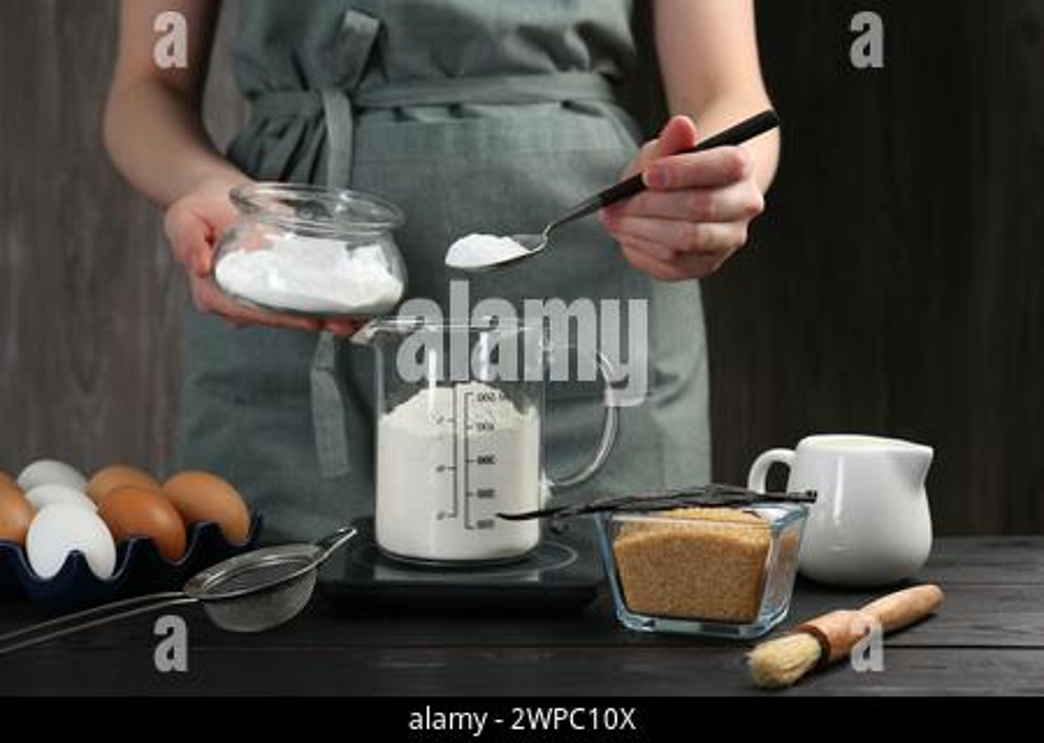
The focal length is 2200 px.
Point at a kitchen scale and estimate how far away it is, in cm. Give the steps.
Location: (467, 586)
Edge pixels: (319, 581), (602, 574)
Apparent span = √((602 - 319)² + (581 - 574)²) = 283 px
Real span ≈ 15.3 cm
Depth = focal length × real span / apparent span = 2200 × 15.3 / 283 = 118.9 cm
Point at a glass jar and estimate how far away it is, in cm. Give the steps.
Location: (312, 251)
Edge pixels: (219, 242), (402, 263)
Apparent span = √((402 - 219)² + (263 - 242)²) = 184 px
Real span ≈ 11.1 cm
Depth = focal length × real span / apparent span = 2200 × 11.1 / 184 = 132.7 cm
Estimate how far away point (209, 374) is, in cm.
164.9
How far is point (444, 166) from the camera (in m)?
1.595
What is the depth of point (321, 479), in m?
1.607
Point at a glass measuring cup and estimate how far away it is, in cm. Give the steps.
Location: (465, 437)
Edge pixels: (462, 565), (467, 323)
Apparent span = √((467 - 462)² + (565 - 323)²) = 242 px
Real span ≈ 13.5 cm
Depth = focal length × real span / apparent span = 2200 × 13.5 / 242 = 122.7 cm
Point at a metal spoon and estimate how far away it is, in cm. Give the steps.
Location: (629, 189)
Edge pixels: (465, 270), (776, 114)
Apparent span = √((776 - 465)² + (270 - 114)²) = 348 px
Real span ≈ 20.7 cm
Depth = focal length × real span / apparent span = 2200 × 20.7 / 348 = 130.9 cm
